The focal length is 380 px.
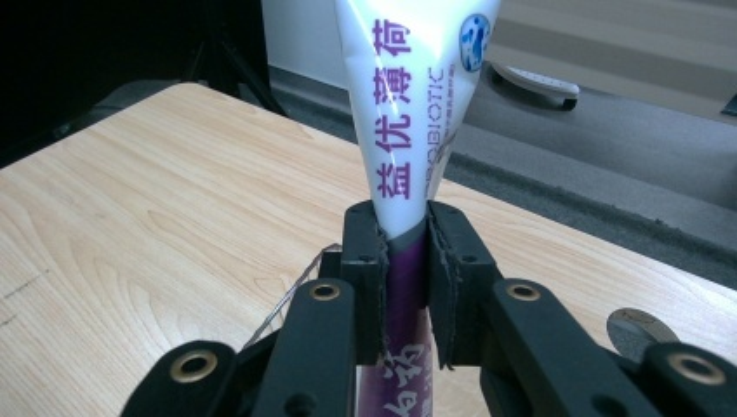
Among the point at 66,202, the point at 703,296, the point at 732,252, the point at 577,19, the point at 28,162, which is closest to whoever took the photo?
the point at 703,296

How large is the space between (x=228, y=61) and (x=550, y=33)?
3.465ft

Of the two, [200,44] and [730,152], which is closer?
[200,44]

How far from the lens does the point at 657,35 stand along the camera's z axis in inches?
38.22

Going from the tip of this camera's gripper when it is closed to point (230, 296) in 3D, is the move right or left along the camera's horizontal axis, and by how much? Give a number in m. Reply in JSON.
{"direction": "left", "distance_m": 0.108}

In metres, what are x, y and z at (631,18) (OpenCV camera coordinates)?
(0.691, -0.499, 0.976)

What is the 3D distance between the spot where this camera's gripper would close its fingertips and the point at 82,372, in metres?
0.238

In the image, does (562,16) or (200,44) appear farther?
(200,44)

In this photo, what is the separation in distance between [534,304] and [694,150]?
189.7 cm

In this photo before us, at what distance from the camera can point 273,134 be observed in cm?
41.2

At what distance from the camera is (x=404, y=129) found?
0.086 metres

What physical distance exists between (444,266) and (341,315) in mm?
27

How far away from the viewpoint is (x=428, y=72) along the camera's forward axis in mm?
82

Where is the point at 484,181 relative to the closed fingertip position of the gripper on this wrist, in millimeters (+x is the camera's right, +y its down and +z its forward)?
(390, -103, 1171)

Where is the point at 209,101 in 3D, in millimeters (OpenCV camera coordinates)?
(-189, -130, 452)

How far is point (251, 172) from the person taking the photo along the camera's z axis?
0.367 metres

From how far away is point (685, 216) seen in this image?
3.946 feet

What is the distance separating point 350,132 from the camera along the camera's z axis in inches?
57.84

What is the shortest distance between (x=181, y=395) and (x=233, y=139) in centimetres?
38.3

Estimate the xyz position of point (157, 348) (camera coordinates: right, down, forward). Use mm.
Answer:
(-136, 90, 243)

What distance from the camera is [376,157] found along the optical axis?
0.292 ft

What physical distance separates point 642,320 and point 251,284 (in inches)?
11.48

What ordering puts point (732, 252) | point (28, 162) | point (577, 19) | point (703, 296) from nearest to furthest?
1. point (703, 296)
2. point (28, 162)
3. point (577, 19)
4. point (732, 252)

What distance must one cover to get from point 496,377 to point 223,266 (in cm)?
25.6

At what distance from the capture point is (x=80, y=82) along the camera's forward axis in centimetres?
126.3

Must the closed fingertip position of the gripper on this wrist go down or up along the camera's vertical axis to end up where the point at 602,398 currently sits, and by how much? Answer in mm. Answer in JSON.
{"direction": "down", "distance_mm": 16}

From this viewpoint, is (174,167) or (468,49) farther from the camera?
(174,167)
